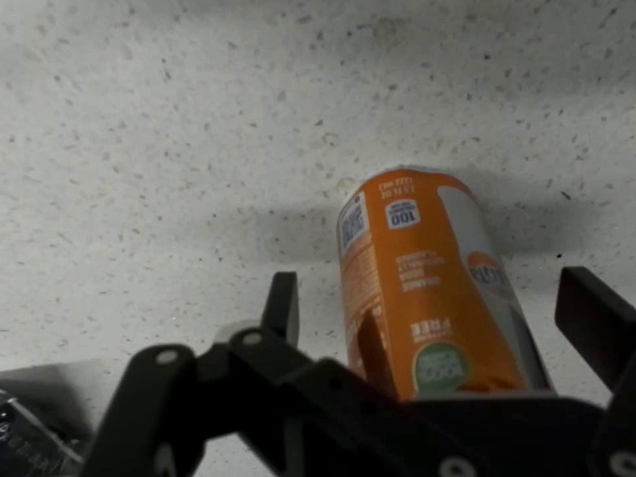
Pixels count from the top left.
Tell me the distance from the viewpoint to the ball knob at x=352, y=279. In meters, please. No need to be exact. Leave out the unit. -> Ball knob not visible.
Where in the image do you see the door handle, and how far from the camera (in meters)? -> No door handle visible.
